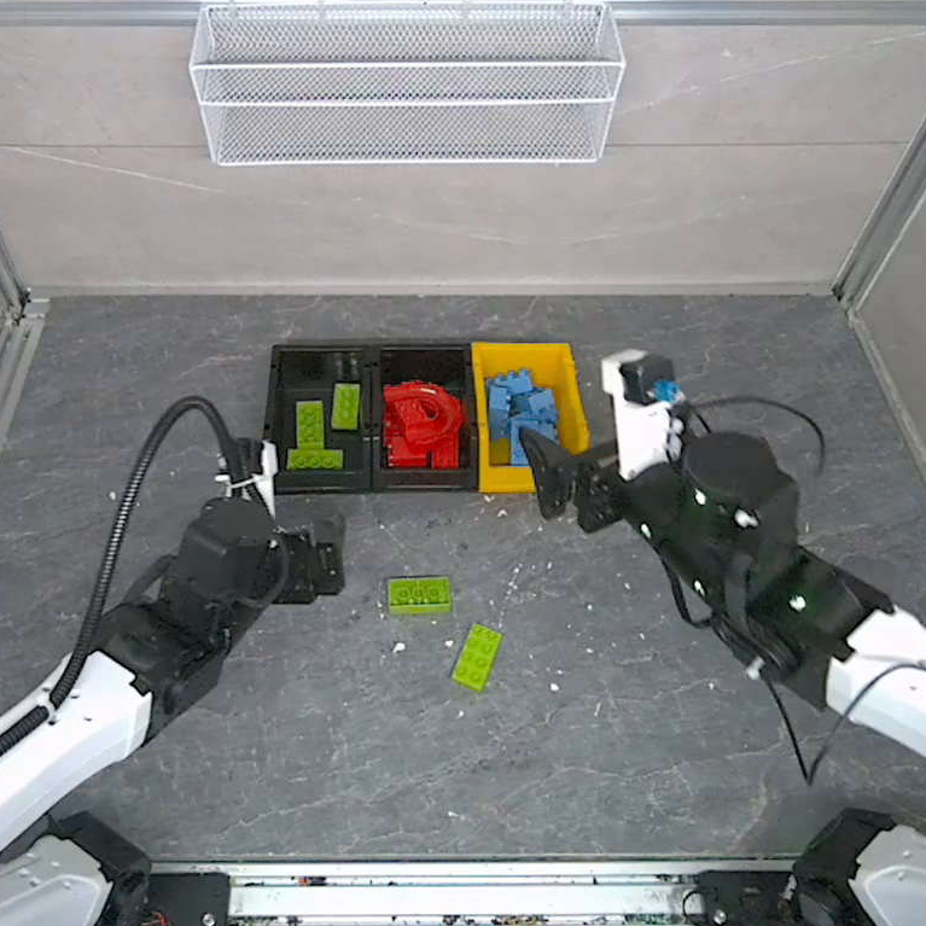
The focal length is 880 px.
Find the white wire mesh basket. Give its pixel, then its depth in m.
(504, 99), 1.014 m
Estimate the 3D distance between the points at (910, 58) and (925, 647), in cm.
76.0
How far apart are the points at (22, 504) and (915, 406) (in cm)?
112.3
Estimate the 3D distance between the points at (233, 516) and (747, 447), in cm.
36.1
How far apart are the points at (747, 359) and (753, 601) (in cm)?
65.2
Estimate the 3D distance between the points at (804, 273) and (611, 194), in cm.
33.7
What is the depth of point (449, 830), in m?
0.801
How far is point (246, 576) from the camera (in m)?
0.641
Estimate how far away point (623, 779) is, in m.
0.830
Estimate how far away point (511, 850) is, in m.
0.790
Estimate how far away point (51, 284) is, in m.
1.259
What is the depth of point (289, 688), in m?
0.882
